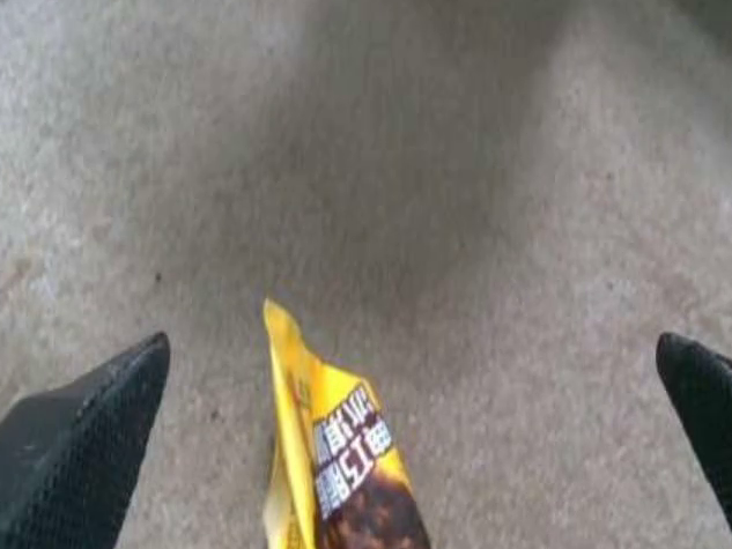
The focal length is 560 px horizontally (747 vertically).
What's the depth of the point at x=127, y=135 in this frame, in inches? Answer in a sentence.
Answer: The distance between the lens and the point at x=127, y=135 is 11.7 in.
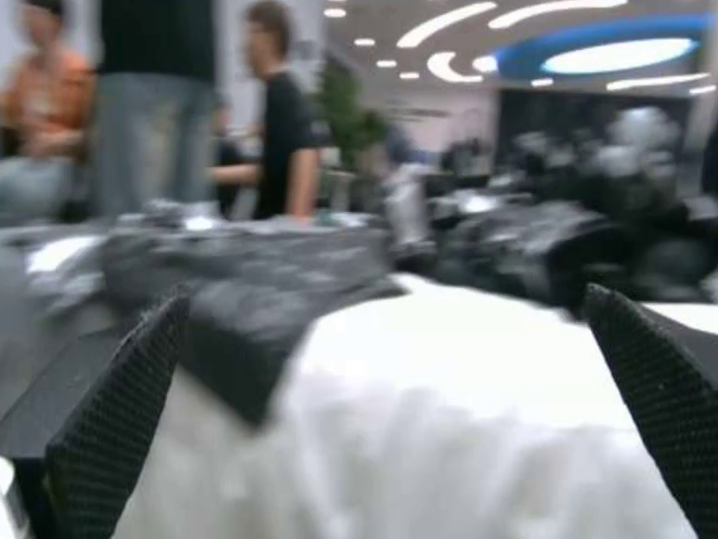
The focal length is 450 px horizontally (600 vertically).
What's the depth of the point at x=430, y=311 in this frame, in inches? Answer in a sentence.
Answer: The distance between the lens and the point at x=430, y=311 is 18.5 in.
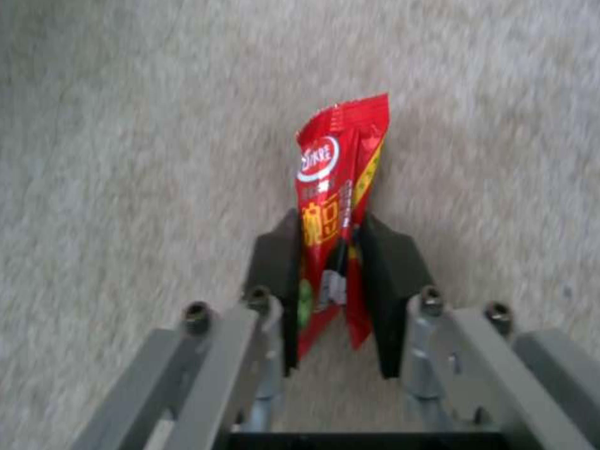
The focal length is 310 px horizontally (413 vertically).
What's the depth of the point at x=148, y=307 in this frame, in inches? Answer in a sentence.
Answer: The distance between the lens and the point at x=148, y=307 is 5.5 in.
